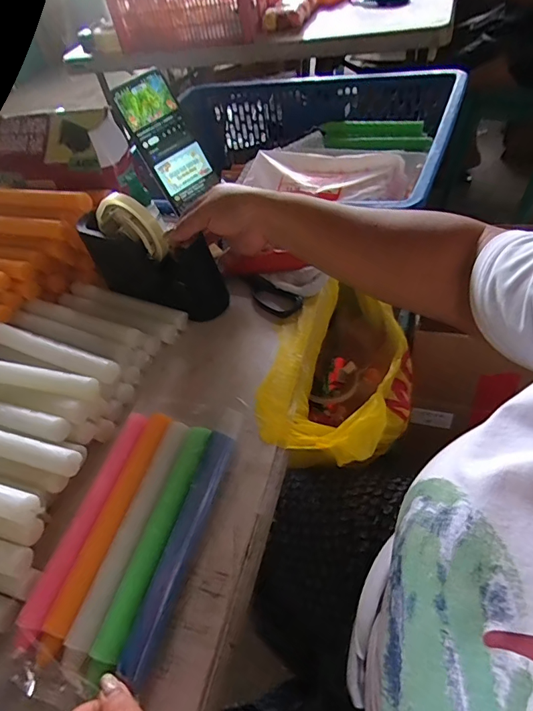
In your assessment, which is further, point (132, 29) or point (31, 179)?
point (132, 29)

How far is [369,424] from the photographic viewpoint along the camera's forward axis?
18.42 inches

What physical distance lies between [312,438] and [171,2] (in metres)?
1.518

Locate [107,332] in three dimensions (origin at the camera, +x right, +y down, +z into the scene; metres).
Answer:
(-0.182, -0.026, 0.497)

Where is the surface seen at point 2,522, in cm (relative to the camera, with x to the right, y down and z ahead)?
(-21.4, 13.6, 35.2)

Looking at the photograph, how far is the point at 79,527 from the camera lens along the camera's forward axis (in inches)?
15.08

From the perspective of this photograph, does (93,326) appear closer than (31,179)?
Yes

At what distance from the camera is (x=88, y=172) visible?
24.04 inches

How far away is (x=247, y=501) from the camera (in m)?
0.382

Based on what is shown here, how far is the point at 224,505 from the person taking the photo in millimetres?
384

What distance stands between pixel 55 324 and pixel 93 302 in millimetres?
69

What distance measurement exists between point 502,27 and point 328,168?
3.415ft

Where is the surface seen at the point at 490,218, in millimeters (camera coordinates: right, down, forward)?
(1096, -670, 2120)

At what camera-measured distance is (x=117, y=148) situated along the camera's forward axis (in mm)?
597

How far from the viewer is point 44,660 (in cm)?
30.9

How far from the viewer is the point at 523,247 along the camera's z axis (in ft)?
1.035

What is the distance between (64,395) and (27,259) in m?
0.232

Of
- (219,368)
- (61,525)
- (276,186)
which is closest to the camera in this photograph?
(61,525)

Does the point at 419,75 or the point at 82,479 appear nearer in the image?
the point at 82,479

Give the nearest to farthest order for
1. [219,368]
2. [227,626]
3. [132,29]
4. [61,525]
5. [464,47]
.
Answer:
1. [227,626]
2. [61,525]
3. [219,368]
4. [132,29]
5. [464,47]

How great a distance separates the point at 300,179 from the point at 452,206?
1.599 meters

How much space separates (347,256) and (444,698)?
1.084 feet

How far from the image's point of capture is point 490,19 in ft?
4.409
